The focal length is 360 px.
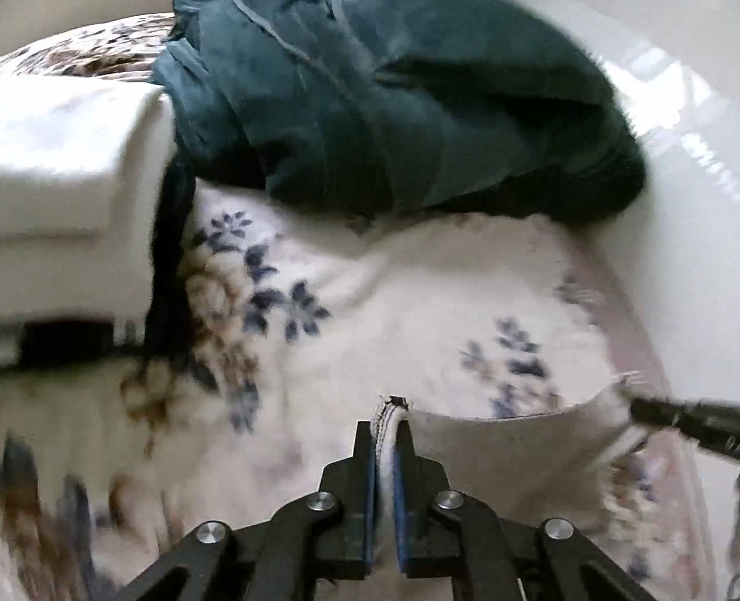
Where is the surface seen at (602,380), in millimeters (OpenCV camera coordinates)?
(309, 99, 384)

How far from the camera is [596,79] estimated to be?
38.2 centimetres

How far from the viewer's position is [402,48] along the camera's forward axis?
1.150ft

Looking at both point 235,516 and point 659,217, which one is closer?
point 235,516

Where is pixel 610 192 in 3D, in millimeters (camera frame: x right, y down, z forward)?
(460, -222, 541)

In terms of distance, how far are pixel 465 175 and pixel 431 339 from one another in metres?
0.208

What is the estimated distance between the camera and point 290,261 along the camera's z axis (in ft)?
1.038

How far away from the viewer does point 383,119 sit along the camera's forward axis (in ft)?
1.091

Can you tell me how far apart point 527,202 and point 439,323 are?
1.040ft

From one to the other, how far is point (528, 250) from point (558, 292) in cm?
7.6

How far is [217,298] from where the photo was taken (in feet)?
0.886

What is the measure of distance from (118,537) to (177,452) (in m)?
0.080

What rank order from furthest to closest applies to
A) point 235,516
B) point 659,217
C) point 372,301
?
1. point 659,217
2. point 372,301
3. point 235,516

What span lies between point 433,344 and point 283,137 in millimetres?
265

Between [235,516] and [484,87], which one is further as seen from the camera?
[484,87]

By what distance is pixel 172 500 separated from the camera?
17.8cm

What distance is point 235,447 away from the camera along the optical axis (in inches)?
8.46

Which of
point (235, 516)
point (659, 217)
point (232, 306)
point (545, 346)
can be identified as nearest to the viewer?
point (235, 516)

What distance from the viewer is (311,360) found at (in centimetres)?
27.2

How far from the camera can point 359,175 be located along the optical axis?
0.356 metres

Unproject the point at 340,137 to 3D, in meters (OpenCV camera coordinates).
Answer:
(-0.031, -0.168, 0.334)

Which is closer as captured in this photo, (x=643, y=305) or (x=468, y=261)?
(x=468, y=261)

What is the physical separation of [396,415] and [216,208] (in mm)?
292
